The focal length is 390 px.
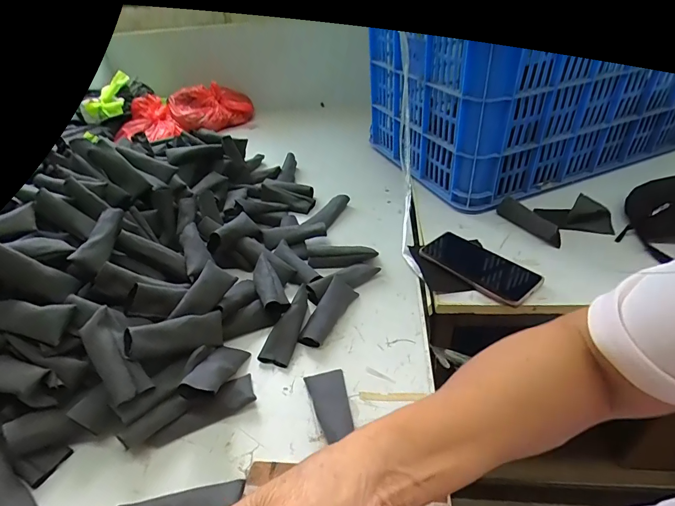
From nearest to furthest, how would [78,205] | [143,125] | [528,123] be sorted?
1. [78,205]
2. [528,123]
3. [143,125]

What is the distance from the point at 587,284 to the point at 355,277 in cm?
32.3

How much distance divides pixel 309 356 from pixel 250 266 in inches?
7.57

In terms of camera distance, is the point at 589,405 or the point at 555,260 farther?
the point at 555,260

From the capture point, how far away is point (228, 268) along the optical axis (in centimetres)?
62.0

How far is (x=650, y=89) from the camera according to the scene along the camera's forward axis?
26.43 inches

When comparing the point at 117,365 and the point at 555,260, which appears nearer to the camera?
the point at 117,365

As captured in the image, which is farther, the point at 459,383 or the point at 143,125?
the point at 143,125

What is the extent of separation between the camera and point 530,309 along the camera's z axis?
0.514 metres

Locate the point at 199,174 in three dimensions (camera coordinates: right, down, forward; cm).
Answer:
(-27.2, -15.6, 76.9)

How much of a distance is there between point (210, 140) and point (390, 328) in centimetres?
59.2

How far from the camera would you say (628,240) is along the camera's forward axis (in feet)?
1.927

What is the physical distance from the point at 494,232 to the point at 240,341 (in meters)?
0.425

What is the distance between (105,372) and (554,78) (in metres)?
0.689

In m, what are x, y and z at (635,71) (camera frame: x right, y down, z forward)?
(0.480, -0.292, 0.627)

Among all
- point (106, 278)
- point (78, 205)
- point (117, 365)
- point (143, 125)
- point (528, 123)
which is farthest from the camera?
point (143, 125)

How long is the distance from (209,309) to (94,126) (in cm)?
78.3

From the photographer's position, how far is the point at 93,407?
14.98 inches

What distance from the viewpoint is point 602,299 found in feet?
0.894

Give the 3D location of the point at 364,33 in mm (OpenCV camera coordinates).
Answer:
(57, -462, 820)

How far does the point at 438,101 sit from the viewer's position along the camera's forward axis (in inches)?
28.89

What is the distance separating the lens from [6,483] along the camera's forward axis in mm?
357

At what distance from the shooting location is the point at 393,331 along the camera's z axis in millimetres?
497
